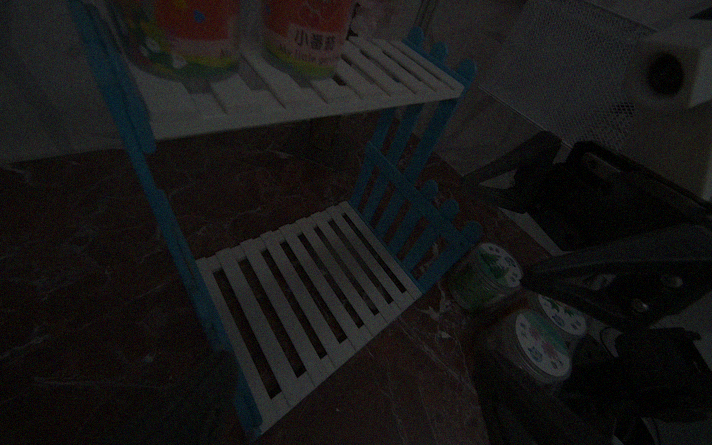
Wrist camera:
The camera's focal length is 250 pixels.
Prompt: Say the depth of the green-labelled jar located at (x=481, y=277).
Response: The depth is 15.1 inches.

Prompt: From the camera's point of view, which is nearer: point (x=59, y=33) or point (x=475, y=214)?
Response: point (x=59, y=33)

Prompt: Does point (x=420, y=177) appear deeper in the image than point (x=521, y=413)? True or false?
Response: True.

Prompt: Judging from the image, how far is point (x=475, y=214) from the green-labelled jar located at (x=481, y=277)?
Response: approx 10.6 inches

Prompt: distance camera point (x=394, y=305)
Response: Roughly 15.0 inches from the viewpoint.

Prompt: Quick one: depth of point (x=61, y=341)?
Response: 10.4 inches, roughly.

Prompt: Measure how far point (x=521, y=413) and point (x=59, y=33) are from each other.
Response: Straight line: 23.8 inches.

